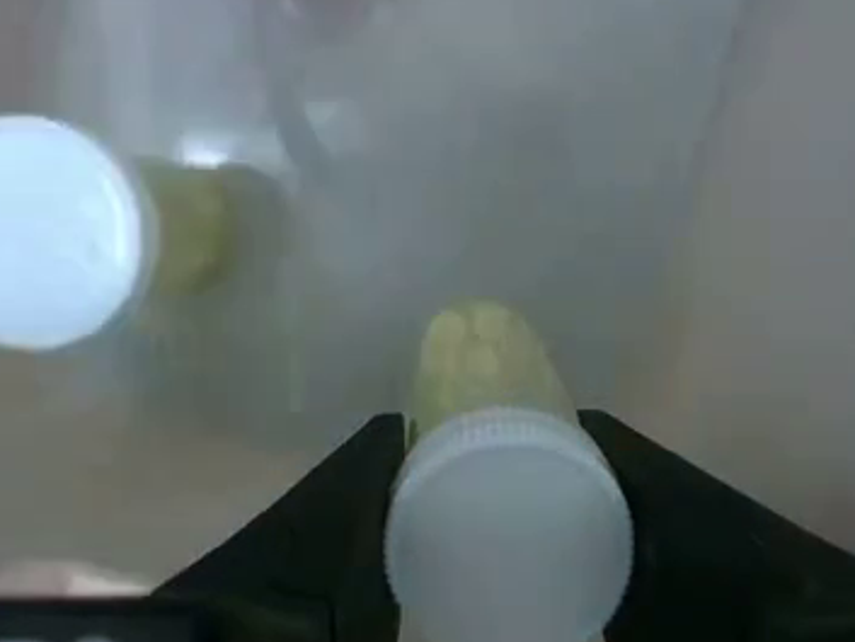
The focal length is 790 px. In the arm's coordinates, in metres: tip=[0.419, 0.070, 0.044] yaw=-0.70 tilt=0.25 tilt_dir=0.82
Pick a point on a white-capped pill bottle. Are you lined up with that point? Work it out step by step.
White-capped pill bottle: pixel (507, 536)
Going straight down, the gripper lands at: (500, 451)
Gap right in the picture: about -0.002 m
Gap up in the picture: about -0.001 m
Picture right, in the arm's axes = (cos(yaw), sin(yaw)) = (cos(-0.70), sin(-0.70)) = (0.765, -0.644)
Picture up, in the arm's axes = (-sin(yaw), cos(yaw)) = (0.644, 0.765)
Move = gap right * picture right + gap up * picture up = -0.002 * (0.765, -0.644) + (-0.001) * (0.644, 0.765) = (-0.002, 0.001) m
Goal = tip + move = (0.419, 0.070) + (-0.002, 0.001) = (0.417, 0.071) m
Length of the move = sqrt((-0.002)^2 + 0.001^2) = 0.002 m
Lined up (within 0.02 m)? 0.002 < 0.02, so yes
